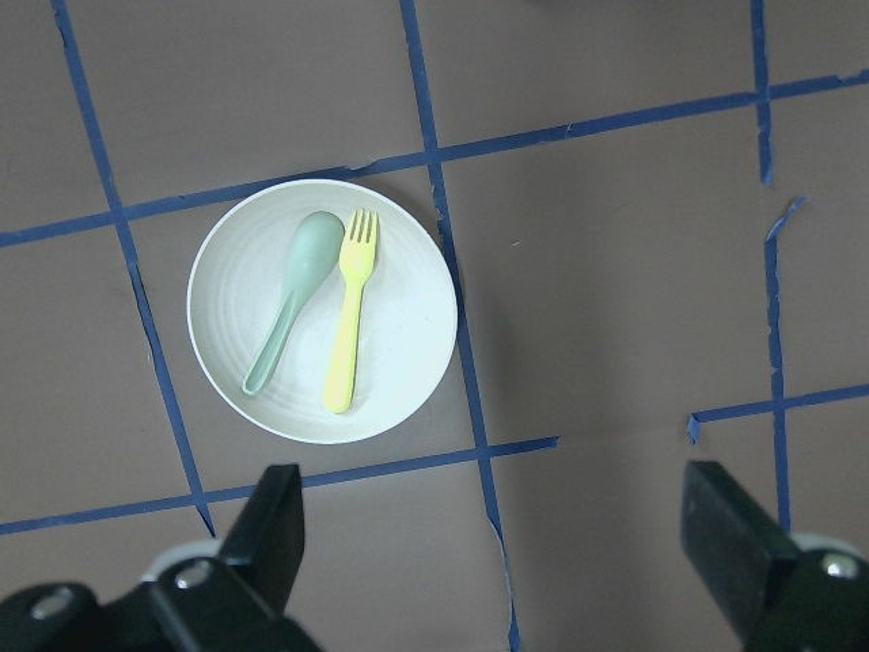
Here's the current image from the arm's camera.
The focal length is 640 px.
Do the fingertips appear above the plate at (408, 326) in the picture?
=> no
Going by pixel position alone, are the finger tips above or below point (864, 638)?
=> above
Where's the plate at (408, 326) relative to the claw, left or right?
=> left
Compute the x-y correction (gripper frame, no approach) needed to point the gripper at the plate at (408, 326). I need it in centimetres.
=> 4.8 centimetres left, 3.2 centimetres down
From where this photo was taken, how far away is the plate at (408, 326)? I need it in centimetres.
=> about 49.1 centimetres
